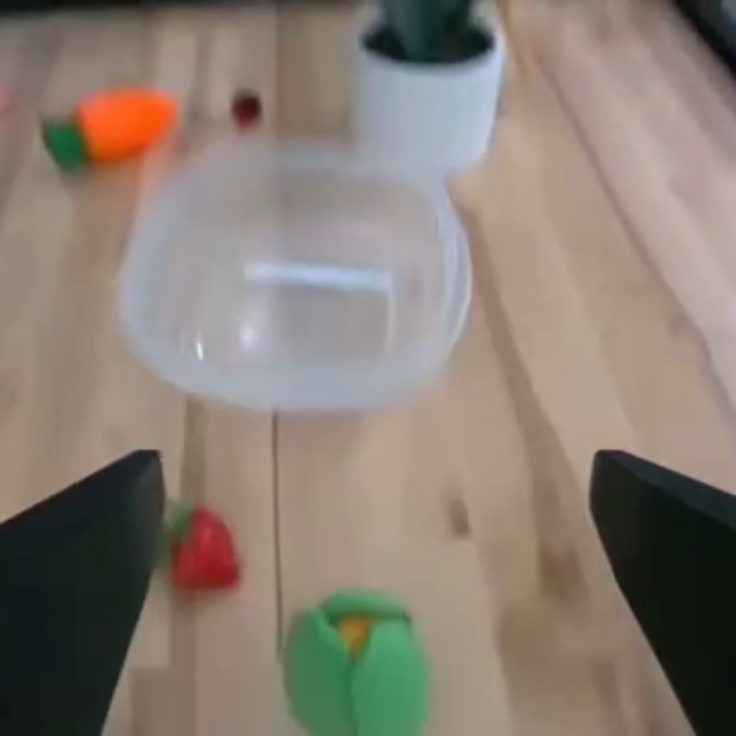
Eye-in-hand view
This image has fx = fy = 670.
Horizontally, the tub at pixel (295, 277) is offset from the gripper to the left.
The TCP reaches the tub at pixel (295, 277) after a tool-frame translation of 3.3 cm left, 3.1 cm down and 28.4 cm forward.
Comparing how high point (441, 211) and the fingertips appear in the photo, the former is higher.
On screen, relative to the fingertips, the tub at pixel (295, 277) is higher.
